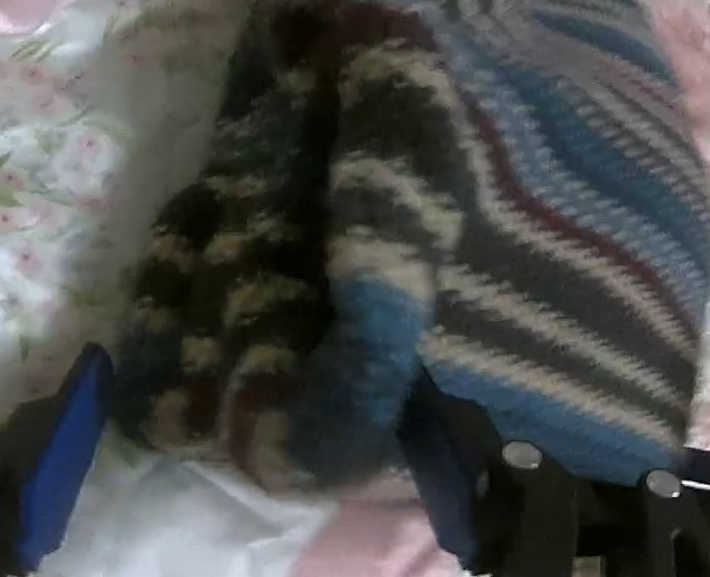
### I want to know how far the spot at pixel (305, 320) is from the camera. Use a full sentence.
The range from the camera to the spot at pixel (305, 320) is 4.4 inches.

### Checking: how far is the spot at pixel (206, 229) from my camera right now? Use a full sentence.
The spot at pixel (206, 229) appears at a camera distance of 5.3 inches.

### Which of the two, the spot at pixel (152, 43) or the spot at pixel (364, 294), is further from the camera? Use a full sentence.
Ranking the spot at pixel (152, 43) and the spot at pixel (364, 294) by depth, the farther comes out as the spot at pixel (152, 43).

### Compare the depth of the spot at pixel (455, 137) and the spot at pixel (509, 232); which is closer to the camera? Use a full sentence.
Comparing the spot at pixel (455, 137) and the spot at pixel (509, 232), the smaller distance from the camera belongs to the spot at pixel (455, 137).

